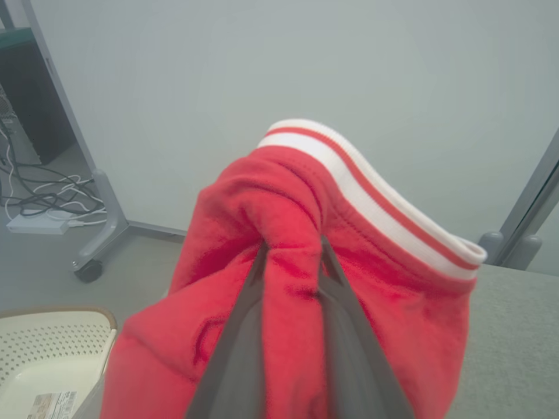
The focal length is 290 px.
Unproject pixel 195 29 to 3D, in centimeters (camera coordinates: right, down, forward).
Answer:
(-13.9, -30.3, 50.0)

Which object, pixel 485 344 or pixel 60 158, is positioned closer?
pixel 485 344

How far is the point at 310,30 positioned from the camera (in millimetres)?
446

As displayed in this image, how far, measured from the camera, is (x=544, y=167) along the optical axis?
44.6 cm

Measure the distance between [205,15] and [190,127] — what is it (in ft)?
0.689

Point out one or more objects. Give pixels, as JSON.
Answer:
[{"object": "garment", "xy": [395, 280]}]

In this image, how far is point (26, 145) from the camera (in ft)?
4.259

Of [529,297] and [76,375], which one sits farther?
[76,375]

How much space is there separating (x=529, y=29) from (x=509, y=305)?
369 millimetres

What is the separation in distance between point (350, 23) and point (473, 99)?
0.221m

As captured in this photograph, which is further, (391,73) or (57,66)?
(57,66)

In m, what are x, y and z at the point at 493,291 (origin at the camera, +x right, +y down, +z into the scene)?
(0.225, 0.086, 0.278)

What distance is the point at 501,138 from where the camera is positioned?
1.444 feet

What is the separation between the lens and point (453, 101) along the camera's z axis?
435mm

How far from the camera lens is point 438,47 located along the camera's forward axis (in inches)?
15.88

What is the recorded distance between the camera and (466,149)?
46.8 cm

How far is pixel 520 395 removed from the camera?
7.44 inches

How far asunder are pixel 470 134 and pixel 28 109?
5.352 ft
